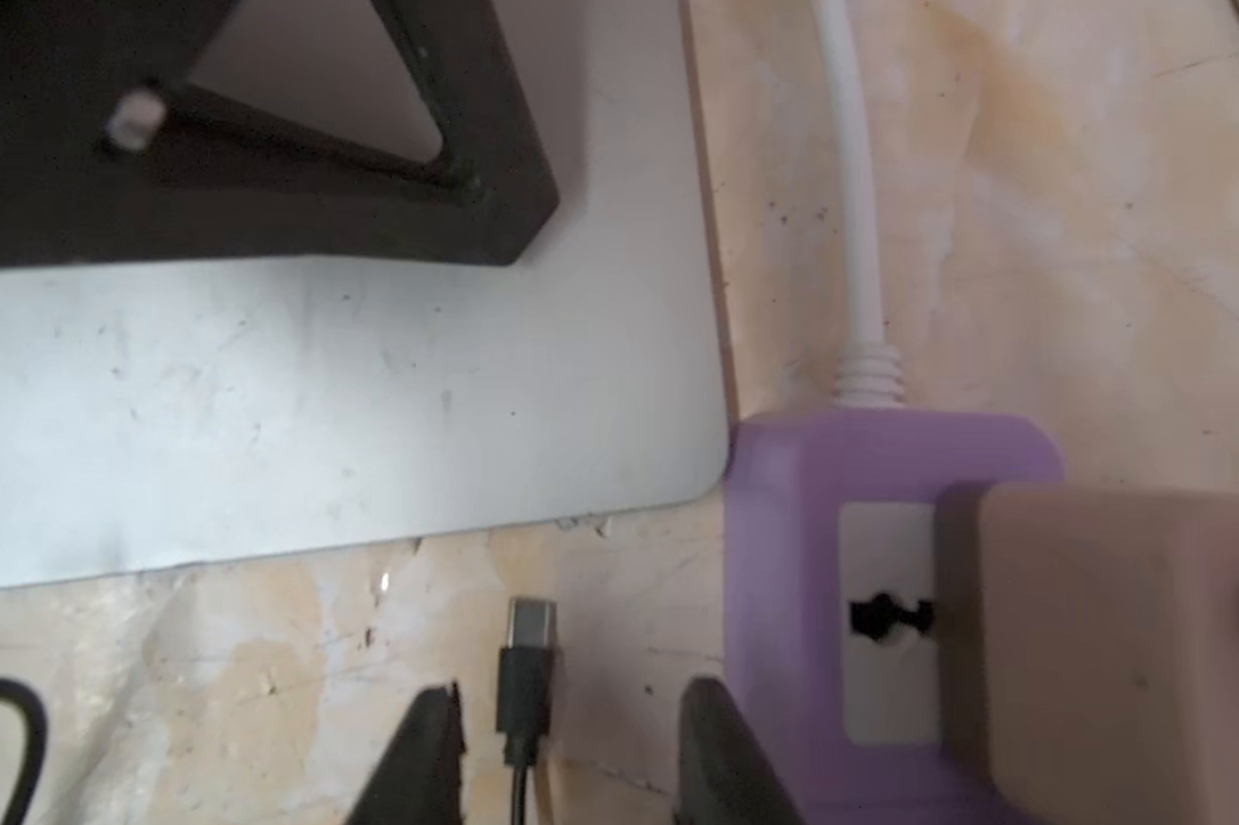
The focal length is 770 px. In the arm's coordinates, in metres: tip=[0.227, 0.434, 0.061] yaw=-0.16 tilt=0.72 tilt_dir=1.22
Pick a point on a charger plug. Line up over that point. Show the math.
Charger plug: pixel (527, 632)
Spot straight below the gripper: (527, 688)
Error right in the image ≈ 0.000 m
Error up in the image ≈ 0.007 m
Image right, in the arm's axes = (cos(yaw), sin(yaw)) = (cos(-0.16), sin(-0.16)) = (0.987, -0.159)
Image up, in the arm's axes = (-sin(yaw), cos(yaw)) = (0.159, 0.987)
Move = error right * image right + error up * image up = 0.000 * (0.987, -0.159) + 0.007 * (0.159, 0.987) = (0.001, 0.007) m
Target = tip + move = (0.227, 0.434) + (0.001, 0.007) = (0.228, 0.441) m
Length of the move = sqrt(0.001^2 + 0.007^2) = 0.007 m
Lined up already (within 0.02 m)? 0.007 < 0.02, so yes
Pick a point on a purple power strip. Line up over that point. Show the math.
Purple power strip: pixel (772, 546)
Spot straight below the gripper: (527, 688)
Error right in the image ≈ 0.038 m
Error up in the image ≈ 0.022 m
Image right, in the arm's axes = (cos(yaw), sin(yaw)) = (cos(-0.16), sin(-0.16)) = (0.987, -0.159)
Image up, in the arm's axes = (-sin(yaw), cos(yaw)) = (0.159, 0.987)
Move = error right * image right + error up * image up = 0.038 * (0.987, -0.159) + 0.022 * (0.159, 0.987) = (0.041, 0.016) m
Target = tip + move = (0.227, 0.434) + (0.041, 0.016) = (0.268, 0.450) m
Length of the move = sqrt(0.041^2 + 0.016^2) = 0.044 m
Lined up already (within 0.02 m)? 0.044 >= 0.02, so no
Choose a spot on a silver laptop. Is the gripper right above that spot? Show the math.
Silver laptop: pixel (53, 413)
Spot straight below the gripper: (527, 688)
Error right in the image ≈ -0.081 m
Error up in the image ≈ 0.042 m
Image right, in the arm's axes = (cos(yaw), sin(yaw)) = (cos(-0.16), sin(-0.16)) = (0.987, -0.159)
Image up, in the arm's axes = (-sin(yaw), cos(yaw)) = (0.159, 0.987)
Move = error right * image right + error up * image up = -0.081 * (0.987, -0.159) + 0.042 * (0.159, 0.987) = (-0.073, 0.054) m
Target = tip + move = (0.227, 0.434) + (-0.073, 0.054) = (0.154, 0.488) m
Length of the move = sqrt((-0.073)^2 + 0.054^2) = 0.091 m
Lined up (within 0.02 m)? 0.091 >= 0.02, so no
